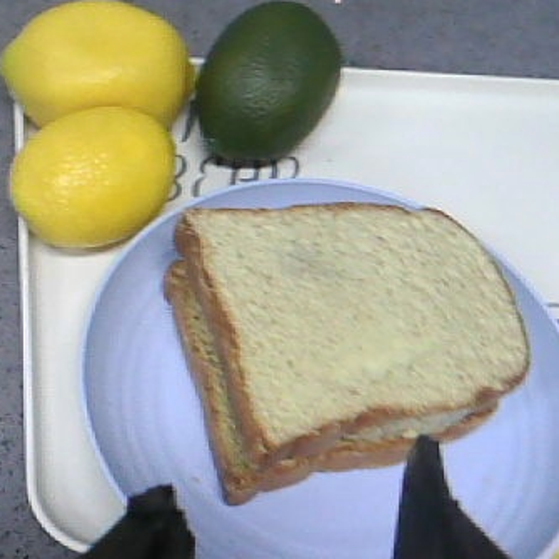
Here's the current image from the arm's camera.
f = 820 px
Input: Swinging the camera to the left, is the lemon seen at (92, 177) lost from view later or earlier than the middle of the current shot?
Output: later
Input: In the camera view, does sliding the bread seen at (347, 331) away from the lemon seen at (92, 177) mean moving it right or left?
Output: right
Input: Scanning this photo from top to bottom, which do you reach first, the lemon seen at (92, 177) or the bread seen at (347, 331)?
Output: the lemon
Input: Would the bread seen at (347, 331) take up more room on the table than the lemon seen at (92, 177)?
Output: yes
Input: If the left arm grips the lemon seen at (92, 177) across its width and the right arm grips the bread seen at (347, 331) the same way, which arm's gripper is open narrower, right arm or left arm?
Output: left arm
